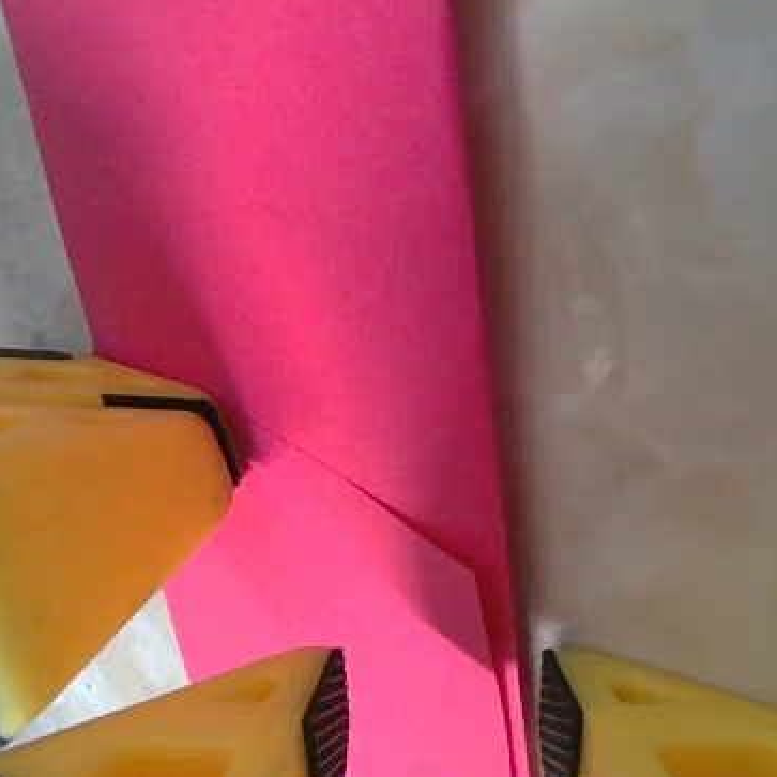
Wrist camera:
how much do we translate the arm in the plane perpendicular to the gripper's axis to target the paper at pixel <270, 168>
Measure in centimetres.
The move is 2.0 centimetres left and 5.2 centimetres up.
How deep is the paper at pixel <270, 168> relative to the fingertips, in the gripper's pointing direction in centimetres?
2.6 centimetres or so.
